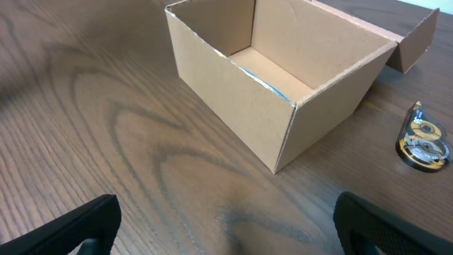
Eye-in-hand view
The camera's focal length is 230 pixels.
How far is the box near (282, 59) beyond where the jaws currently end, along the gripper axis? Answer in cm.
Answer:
26.8
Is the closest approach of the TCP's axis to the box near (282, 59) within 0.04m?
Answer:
no
